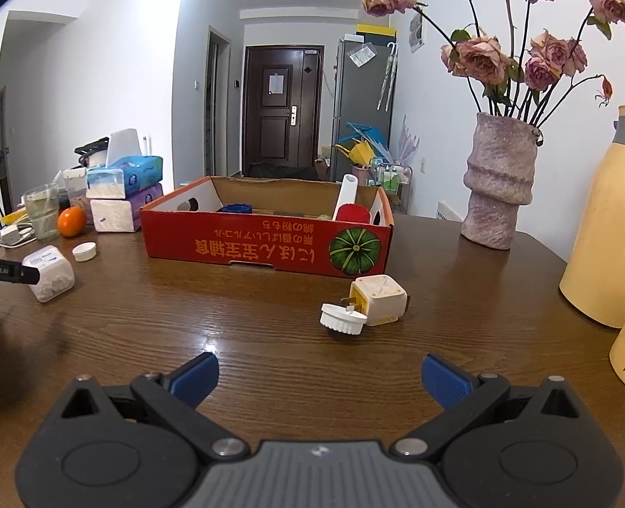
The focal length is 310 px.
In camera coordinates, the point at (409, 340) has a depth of 26.8 cm.
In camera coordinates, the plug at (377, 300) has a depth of 27.4 cm.
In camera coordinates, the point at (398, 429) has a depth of 17.9 cm.
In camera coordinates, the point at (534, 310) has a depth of 31.9 cm.
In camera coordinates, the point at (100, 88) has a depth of 221.4 cm.
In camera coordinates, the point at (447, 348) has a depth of 25.8 cm.
